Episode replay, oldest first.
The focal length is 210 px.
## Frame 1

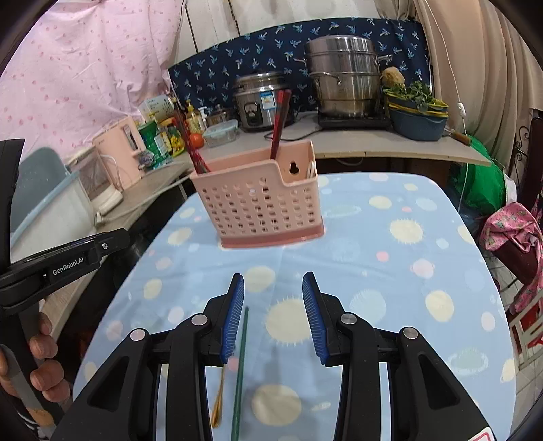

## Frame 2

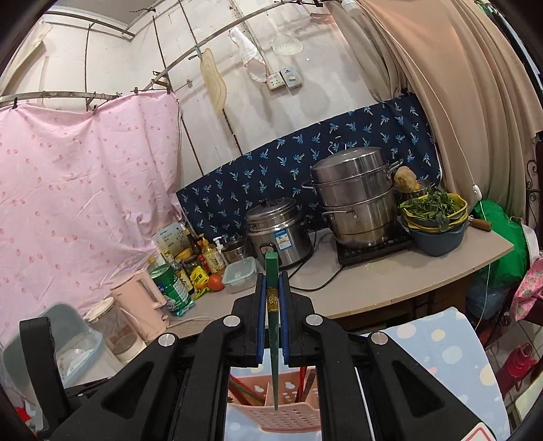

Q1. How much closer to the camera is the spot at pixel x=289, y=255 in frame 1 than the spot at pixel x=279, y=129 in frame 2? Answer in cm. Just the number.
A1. 71.8

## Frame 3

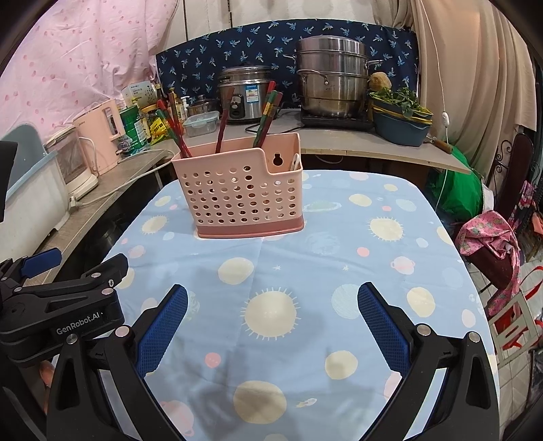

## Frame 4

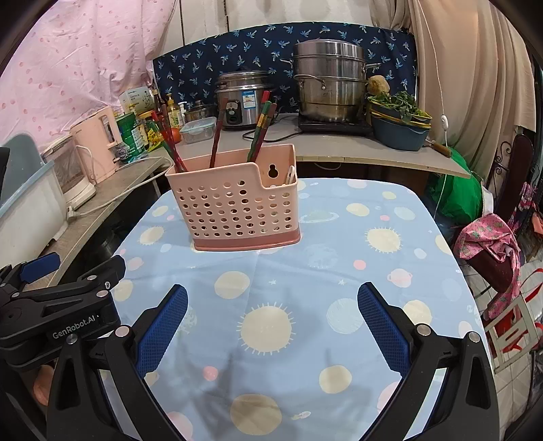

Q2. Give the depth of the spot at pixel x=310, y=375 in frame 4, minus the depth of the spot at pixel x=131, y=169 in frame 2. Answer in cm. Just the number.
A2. -68.8

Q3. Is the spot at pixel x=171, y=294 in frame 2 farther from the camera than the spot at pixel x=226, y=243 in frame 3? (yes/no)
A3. yes

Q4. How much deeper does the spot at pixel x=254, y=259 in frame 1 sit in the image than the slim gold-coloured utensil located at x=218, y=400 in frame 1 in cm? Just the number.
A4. 16.5

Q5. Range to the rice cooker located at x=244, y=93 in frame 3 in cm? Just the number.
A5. 70.6

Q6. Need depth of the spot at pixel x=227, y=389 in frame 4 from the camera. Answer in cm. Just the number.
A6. 17.6

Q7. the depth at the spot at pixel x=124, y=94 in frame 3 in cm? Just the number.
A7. 72.2

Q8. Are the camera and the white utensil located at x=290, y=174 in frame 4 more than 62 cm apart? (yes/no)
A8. no

